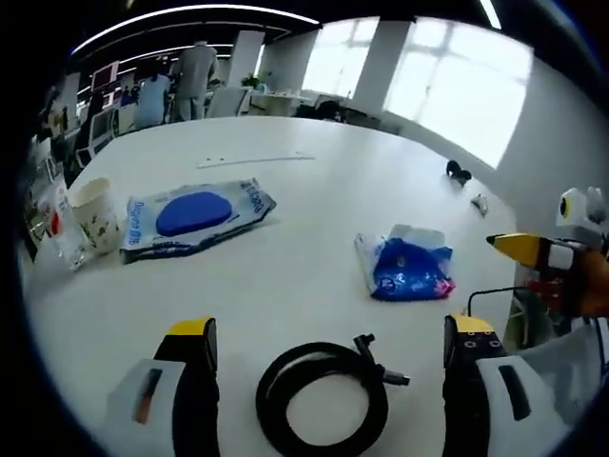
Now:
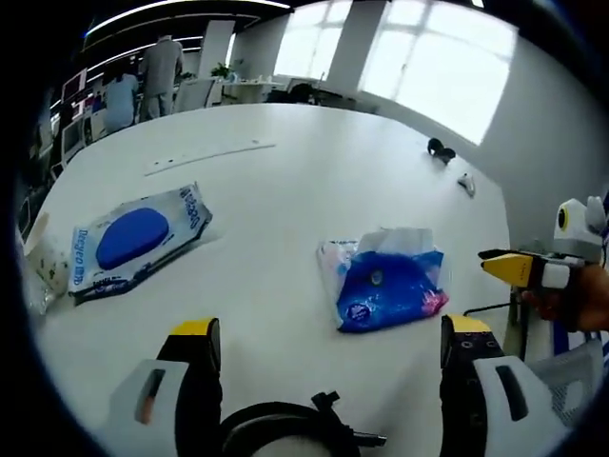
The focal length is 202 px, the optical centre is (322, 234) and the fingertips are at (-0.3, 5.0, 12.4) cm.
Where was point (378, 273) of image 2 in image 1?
[402, 258]
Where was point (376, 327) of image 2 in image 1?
[399, 298]
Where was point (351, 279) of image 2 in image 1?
[383, 258]
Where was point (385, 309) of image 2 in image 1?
[407, 287]
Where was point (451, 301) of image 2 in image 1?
[457, 288]
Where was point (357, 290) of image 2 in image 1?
[386, 268]
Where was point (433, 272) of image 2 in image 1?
[444, 264]
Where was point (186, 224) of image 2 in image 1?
[250, 208]
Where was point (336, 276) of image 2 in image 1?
[372, 255]
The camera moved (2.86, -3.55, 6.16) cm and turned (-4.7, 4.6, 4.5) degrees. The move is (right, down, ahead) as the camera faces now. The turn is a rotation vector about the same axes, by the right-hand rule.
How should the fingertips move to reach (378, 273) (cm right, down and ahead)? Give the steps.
Same point in image 1: (402, 258)
Lens distortion: small
Without the rotation = (402, 258) rotated by (4.7, -4.6, -4.5) degrees = (384, 235)
Disparity in y = 235 - 273 = -38 px
Pixels from centre = 235 - 234 = 1 px
Depth = (focal length * move down - pixels from centre * move ahead) / disparity = (202 * (-3.55) - 1 * 6.16) / (-38) = (-717.1 - 6.16) / (-38) = -723.26 / (-38) = 19.0 cm
Right of the camera ~ 5.4 cm
Down from the camera ~ 3.8 cm
From the fingertips = (right, down, depth) - fingertips = (5.4, 3.8, 19.0) - (-0.3, 5.0, 12.4) = (5.7, -1.2, 6.6) cm
Would the fingertips close on that exact spot? no
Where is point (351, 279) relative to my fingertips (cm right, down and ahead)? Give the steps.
Same point in image 1: (383, 258)
Lens distortion: small
Without the rotation = (383, 258) rotated by (4.7, -4.6, -4.5) degrees = (366, 237)
Disparity in y = 237 - 279 = -42 px
Pixels from centre = 237 - 234 = 3 px
Depth = (focal length * move down - pixels from centre * move ahead) / disparity = (202 * (-3.55) - 3 * 6.16) / (-42) = (-717.1 - 18.48) / (-42) = -735.58 / (-42) = 17.5 cm
Right of the camera = (x - centre x) * depth / focal length = (351 - 322) * 17.5 / 202 = 2.5 cm
Down from the camera = (y - centre y) * depth / focal length = (279 - 234) * 17.5 / 202 = 3.9 cm
From the fingertips = (right, down, depth) - fingertips = (2.5, 3.9, 17.5) - (-0.3, 5.0, 12.4) = (2.8, -1.1, 5.1) cm
Would the fingertips close on that exact spot? no
